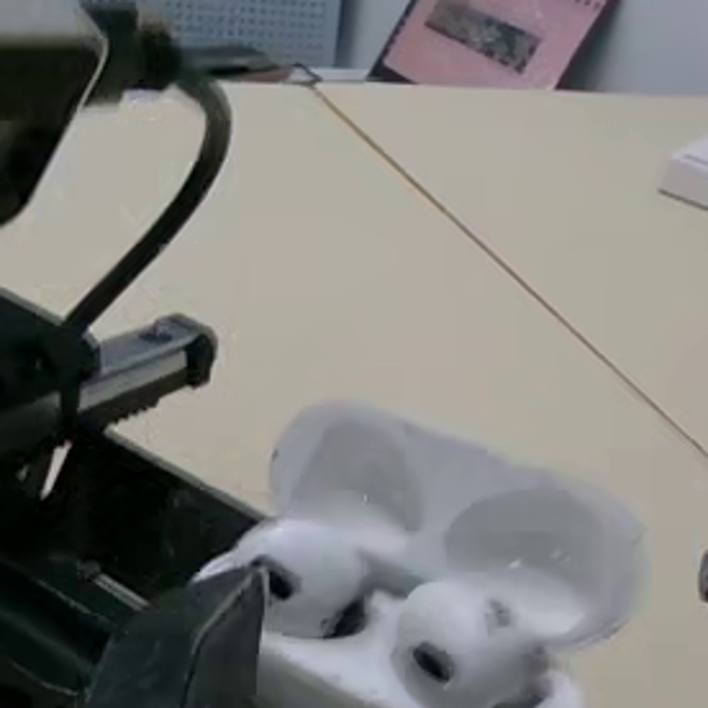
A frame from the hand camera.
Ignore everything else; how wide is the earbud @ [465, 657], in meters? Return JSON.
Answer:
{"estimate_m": 0.017}
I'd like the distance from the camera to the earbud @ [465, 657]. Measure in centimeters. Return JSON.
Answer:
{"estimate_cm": 10.8}
